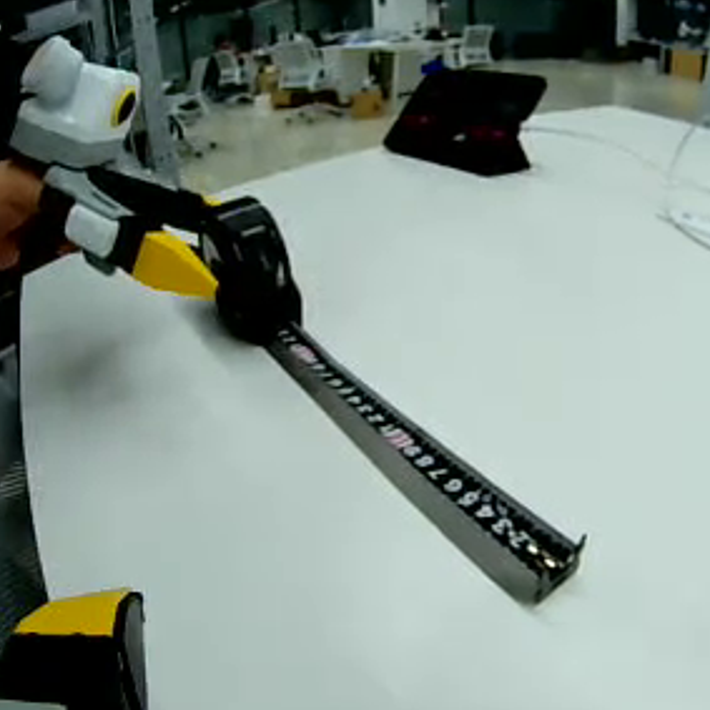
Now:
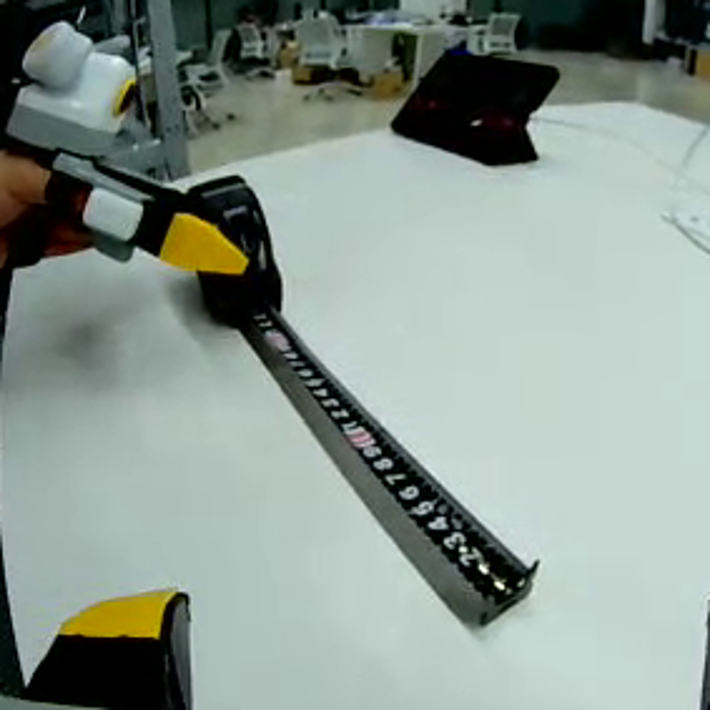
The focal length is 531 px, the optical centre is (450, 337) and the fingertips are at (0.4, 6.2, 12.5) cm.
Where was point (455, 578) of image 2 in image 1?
[506, 560]
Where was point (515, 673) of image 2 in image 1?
[558, 654]
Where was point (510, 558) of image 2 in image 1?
[557, 536]
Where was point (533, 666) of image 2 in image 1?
[575, 646]
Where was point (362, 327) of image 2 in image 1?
[378, 336]
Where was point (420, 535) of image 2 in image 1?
[469, 523]
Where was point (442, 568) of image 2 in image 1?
[493, 551]
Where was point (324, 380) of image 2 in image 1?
[355, 388]
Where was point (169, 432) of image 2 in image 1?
[202, 447]
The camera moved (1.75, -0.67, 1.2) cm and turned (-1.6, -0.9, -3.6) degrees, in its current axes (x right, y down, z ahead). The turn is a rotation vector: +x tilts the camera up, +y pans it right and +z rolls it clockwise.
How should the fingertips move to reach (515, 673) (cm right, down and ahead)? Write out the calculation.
In image 1: (558, 654)
Lens distortion: too large to triangulate
Estimated depth ≈ 16.1 cm
Right of the camera ≈ 2.3 cm
Down from the camera ≈ 12.0 cm
Offset = (right, down, depth) - fingertips = (2.3, 12.0, 16.1) - (0.4, 6.2, 12.5) = (1.9, 5.8, 3.6) cm
If I closed now, would that point be between the fingertips? no
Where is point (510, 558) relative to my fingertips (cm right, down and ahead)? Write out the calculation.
In image 1: (557, 536)
Lens distortion: noticeable, but triangulation still works here
Without the rotation = (557, 536) rotated by (1.6, 0.9, 3.6) degrees = (552, 526)
Shift in x = 552 - 510 = 42 px
Pixels from centre = 552 - 450 = 102 px
Depth = (focal length * move right - pixels from centre * move ahead) / shift = (531 * 1.75 - 102 * 1.2) / 42 = (929.25 - 122.4) / 42 = 806.85 / 42 = 19.2 cm
Right of the camera ≈ 2.3 cm
Down from the camera ≈ 8.5 cm
Offset = (right, down, depth) - fingertips = (2.3, 8.5, 19.2) - (0.4, 6.2, 12.5) = (1.9, 2.3, 6.7) cm
If I closed now, would that point be between the fingertips? no
